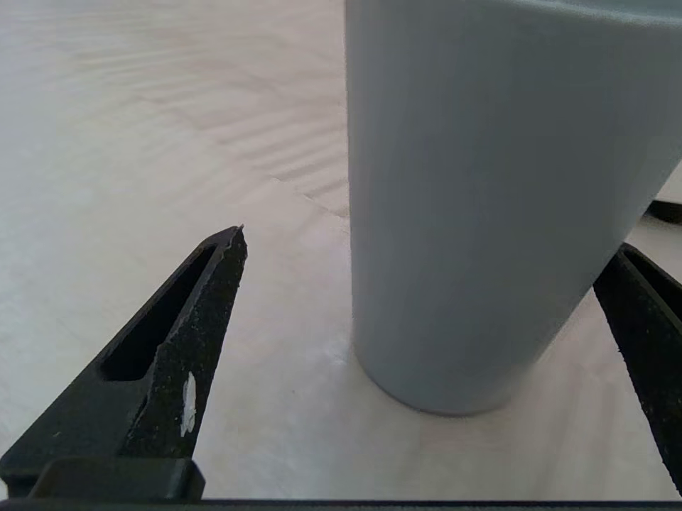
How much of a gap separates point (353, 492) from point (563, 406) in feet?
0.257

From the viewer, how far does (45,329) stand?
0.172 metres

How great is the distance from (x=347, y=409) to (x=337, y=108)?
23.2 cm

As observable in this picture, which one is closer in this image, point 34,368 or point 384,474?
point 384,474

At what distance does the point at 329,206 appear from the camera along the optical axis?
237 mm

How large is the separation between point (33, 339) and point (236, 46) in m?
0.318

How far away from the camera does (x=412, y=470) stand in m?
0.137

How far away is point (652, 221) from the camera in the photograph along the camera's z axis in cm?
23.8

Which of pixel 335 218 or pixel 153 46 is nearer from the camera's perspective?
pixel 335 218

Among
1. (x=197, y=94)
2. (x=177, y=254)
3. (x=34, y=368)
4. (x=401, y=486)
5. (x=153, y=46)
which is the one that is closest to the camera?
(x=401, y=486)

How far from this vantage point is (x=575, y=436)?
0.477 ft

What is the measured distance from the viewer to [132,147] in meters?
0.272

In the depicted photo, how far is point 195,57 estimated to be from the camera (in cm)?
38.2

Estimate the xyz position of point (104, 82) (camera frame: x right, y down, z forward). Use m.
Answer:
(-0.164, -0.121, 0.337)

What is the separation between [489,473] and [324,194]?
0.156 m

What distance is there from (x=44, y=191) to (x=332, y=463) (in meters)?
0.195

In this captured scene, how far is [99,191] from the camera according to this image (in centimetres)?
23.7

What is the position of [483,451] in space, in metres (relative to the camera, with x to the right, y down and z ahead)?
(0.045, 0.061, 0.141)

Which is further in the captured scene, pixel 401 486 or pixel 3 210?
pixel 3 210

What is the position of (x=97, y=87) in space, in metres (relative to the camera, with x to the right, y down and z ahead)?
(-0.165, -0.115, 0.330)

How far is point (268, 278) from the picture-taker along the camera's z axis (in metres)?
0.196

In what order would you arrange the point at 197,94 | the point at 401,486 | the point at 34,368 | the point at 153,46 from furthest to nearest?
the point at 153,46
the point at 197,94
the point at 34,368
the point at 401,486

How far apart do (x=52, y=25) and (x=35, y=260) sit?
325 mm
